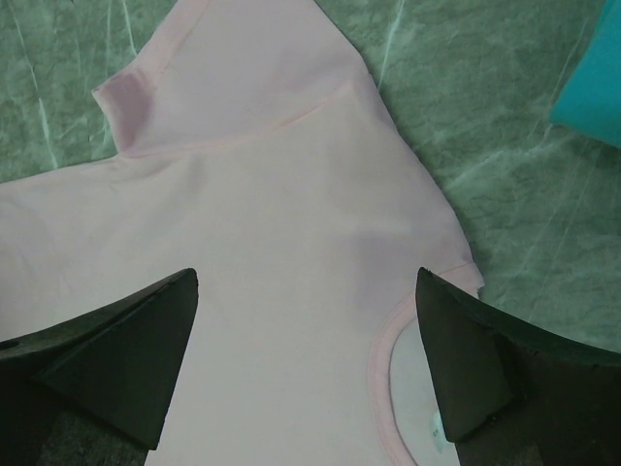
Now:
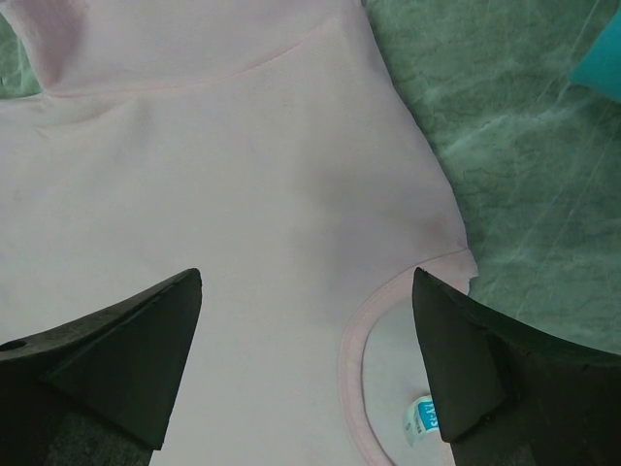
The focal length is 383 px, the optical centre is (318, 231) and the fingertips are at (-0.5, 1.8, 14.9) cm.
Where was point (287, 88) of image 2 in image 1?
[314, 139]
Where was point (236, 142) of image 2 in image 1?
[272, 184]
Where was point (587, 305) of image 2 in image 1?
[590, 313]
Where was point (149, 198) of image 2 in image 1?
[200, 236]
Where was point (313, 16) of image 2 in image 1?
[336, 82]
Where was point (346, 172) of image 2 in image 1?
[366, 203]
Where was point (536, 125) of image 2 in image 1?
[528, 158]
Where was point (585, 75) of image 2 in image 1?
[559, 116]
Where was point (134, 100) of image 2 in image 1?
[189, 157]
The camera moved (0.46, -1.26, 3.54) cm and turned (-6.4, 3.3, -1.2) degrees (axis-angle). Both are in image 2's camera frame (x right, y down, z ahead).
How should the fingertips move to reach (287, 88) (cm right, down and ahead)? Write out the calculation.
Same point in image 1: (314, 139)
Lens distortion: small
Corrected for the turn = (314, 139) rotated by (6.4, -3.3, 1.2) degrees = (294, 92)
Shift in x = 294 - 287 = 7 px, too small to triangulate
Estimated depth ≈ 19.6 cm
Right of the camera = (x - centre x) * depth / focal length = (287 - 318) * 19.6 / 383 = -1.6 cm
Down from the camera = (y - centre y) * depth / focal length = (88 - 231) * 19.6 / 383 = -7.3 cm
From the fingertips = (right, down, depth) - fingertips = (-1.6, -7.3, 19.6) - (-0.5, 1.8, 14.9) = (-1.1, -9.1, 4.7) cm
Between the fingers? no
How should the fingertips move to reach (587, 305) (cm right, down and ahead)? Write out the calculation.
Same point in image 1: (590, 313)
Lens distortion: small
Corrected for the turn = (590, 313) rotated by (6.4, -3.3, 1.2) degrees = (552, 272)
Shift in x = 552 - 587 = -35 px
Pixels from centre = 552 - 318 = 234 px
Depth = (focal length * move right - pixels from centre * move ahead) / shift = (383 * 0.46 - 234 * 3.54) / (-35) = (176.18 - 828.36) / (-35) = -652.18 / (-35) = 18.6 cm
Right of the camera ≈ 13.3 cm
Down from the camera ≈ 3.7 cm
From the fingertips = (right, down, depth) - fingertips = (13.3, 3.7, 18.6) - (-0.5, 1.8, 14.9) = (13.8, 1.9, 3.7) cm
Between the fingers? no
